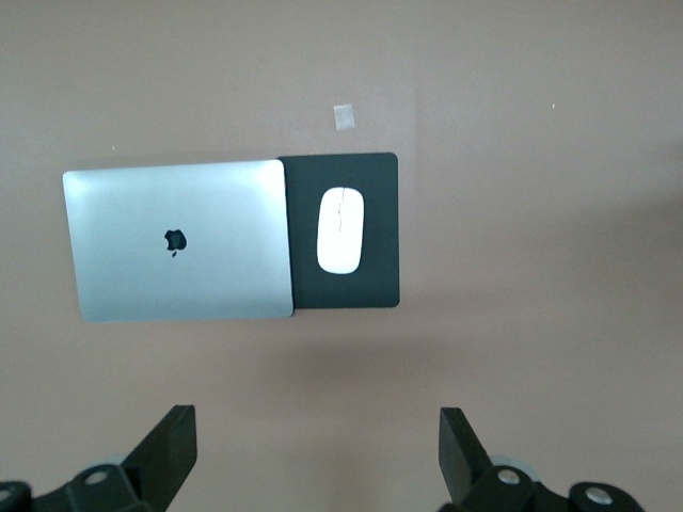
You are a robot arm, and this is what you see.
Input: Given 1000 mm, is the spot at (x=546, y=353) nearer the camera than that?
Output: Yes.
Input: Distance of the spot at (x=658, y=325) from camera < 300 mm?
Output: No.
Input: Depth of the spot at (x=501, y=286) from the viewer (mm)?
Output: 555 mm.
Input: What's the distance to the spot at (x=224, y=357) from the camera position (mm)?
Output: 590 mm.
